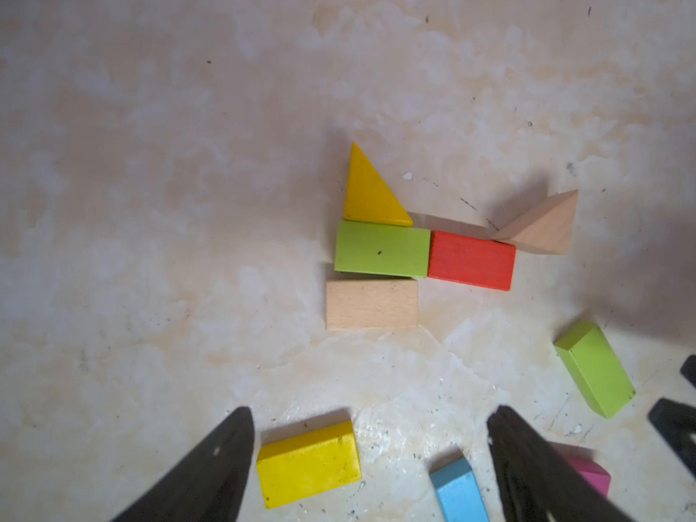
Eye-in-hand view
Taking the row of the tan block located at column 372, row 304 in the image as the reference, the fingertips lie below it.
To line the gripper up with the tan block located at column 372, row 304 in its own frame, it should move 0.1 centimetres to the right and 2.0 centimetres down.
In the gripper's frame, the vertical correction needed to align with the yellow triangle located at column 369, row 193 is 4.3 centimetres up.
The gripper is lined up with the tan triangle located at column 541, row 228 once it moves 10.7 centimetres to the right and 2.1 centimetres up.
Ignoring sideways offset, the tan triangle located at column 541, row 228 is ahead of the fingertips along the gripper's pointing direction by 11.0 centimetres.
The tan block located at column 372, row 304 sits 9.3 centimetres from the gripper's fingertips.
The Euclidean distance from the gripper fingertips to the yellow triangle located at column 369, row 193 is 11.3 centimetres.
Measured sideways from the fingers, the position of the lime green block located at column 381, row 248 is 0.7 centimetres to the right.
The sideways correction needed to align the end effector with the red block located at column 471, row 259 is 6.7 centimetres to the right.
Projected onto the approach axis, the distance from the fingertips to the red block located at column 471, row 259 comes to 11.0 centimetres.
